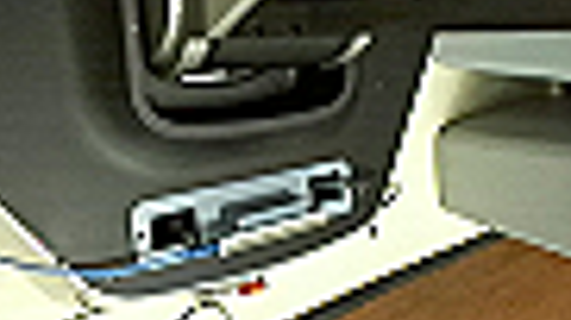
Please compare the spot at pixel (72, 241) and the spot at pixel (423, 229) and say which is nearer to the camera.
spot at pixel (72, 241)
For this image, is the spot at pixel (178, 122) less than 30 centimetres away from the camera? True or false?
false
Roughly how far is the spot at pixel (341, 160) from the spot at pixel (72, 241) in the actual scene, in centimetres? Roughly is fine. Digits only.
26
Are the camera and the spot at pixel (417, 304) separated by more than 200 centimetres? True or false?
false
